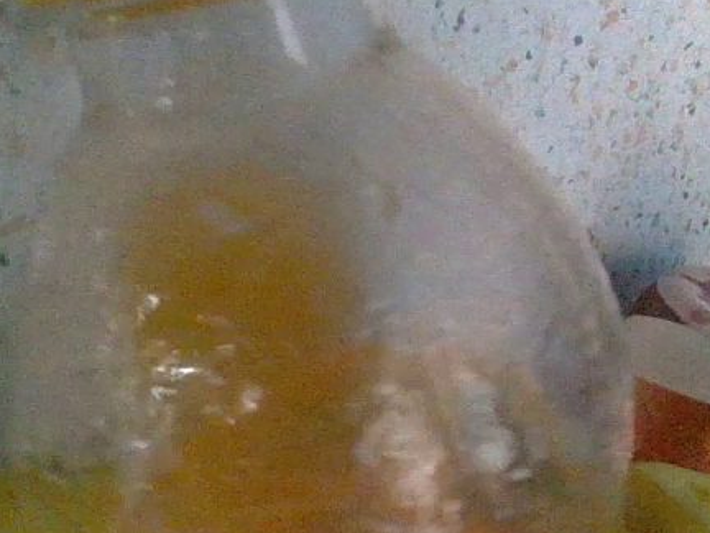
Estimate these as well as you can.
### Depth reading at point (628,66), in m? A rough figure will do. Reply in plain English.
Looking through the camera, point (628,66) is about 0.13m away.

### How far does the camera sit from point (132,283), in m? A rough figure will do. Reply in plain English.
The camera's distance to point (132,283) comes out to 0.07m.

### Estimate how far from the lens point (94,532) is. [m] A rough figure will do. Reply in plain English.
From the viewpoint of this photo, point (94,532) is 0.08m away.

